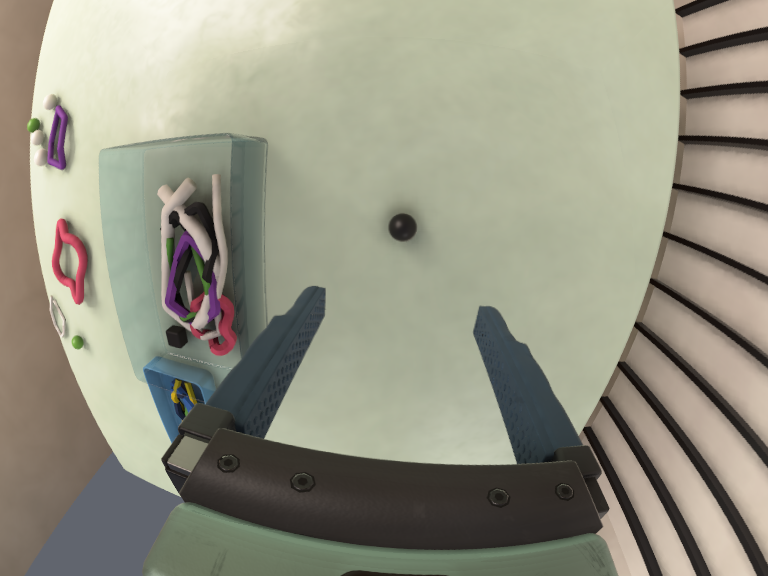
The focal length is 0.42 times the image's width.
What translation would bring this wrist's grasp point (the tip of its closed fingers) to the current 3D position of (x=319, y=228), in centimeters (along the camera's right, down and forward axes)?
(-9.4, -9.0, 24.2)

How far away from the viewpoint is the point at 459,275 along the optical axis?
420 mm

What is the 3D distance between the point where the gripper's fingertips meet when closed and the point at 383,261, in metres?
0.257

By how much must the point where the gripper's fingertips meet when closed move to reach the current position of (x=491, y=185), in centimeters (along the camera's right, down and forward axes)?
(12.6, -14.1, 20.6)

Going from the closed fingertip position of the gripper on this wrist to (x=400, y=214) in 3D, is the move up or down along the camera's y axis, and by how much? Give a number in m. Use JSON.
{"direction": "up", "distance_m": 0.100}

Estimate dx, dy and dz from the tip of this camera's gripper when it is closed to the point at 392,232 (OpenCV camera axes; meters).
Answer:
(0.001, -0.078, 0.209)

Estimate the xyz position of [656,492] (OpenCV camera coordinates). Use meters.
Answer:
(0.788, 0.591, 0.545)

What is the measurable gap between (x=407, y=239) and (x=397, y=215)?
3.1cm

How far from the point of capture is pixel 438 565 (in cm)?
3.6

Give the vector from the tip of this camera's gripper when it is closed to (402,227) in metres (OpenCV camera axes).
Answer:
(0.012, -0.083, 0.201)

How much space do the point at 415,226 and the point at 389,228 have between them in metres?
0.031

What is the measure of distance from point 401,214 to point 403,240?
31mm

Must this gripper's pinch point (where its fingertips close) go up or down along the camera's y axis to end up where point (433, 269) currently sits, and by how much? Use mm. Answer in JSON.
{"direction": "up", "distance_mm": 37}

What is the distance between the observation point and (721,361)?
0.476m

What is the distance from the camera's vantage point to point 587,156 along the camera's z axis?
344 mm

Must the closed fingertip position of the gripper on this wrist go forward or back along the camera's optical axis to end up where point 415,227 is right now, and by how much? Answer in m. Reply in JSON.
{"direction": "forward", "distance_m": 0.208}

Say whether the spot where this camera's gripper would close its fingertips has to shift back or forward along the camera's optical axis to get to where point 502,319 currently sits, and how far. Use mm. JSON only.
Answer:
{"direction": "back", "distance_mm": 19}

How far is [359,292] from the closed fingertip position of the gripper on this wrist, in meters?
0.274

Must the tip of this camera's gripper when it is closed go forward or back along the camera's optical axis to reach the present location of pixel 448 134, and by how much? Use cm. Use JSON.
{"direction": "forward", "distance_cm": 18.7}

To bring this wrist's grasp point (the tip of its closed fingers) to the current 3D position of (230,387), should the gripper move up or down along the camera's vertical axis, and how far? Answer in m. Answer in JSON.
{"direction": "down", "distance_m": 0.017}
